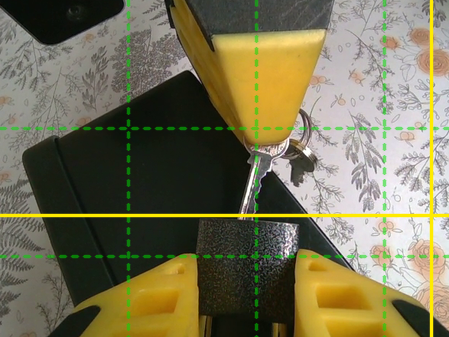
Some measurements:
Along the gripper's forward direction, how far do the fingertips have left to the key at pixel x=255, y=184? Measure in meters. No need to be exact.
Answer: 0.02 meters
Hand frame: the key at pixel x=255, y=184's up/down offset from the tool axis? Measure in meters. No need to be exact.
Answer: up 0.02 meters
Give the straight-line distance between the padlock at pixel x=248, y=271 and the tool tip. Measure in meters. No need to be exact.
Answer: 0.01 meters
